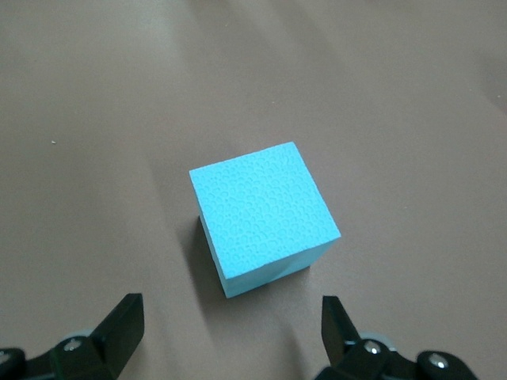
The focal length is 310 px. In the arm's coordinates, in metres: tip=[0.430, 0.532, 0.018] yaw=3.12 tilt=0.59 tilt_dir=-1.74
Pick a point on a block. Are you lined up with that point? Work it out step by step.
Block: pixel (266, 218)
Where the gripper would land: (233, 308)
Error right in the image ≈ 0.013 m
Error up in the image ≈ 0.035 m
Image right, in the arm's axes = (cos(yaw), sin(yaw)) = (cos(3.12), sin(3.12)) = (-1.000, 0.022)
Image up, in the arm's axes = (-sin(yaw), cos(yaw)) = (-0.022, -1.000)
Move = error right × image right + error up × image up = 0.013 × (-1.000, 0.022) + 0.035 × (-0.022, -1.000) = (-0.014, -0.035) m
Target = tip + move = (0.430, 0.532) + (-0.014, -0.035) = (0.416, 0.497) m
Length of the move = √((-0.014)² + (-0.035)²) = 0.038 m
Lined up (within 0.02 m)? 0.038 ≥ 0.02, so no
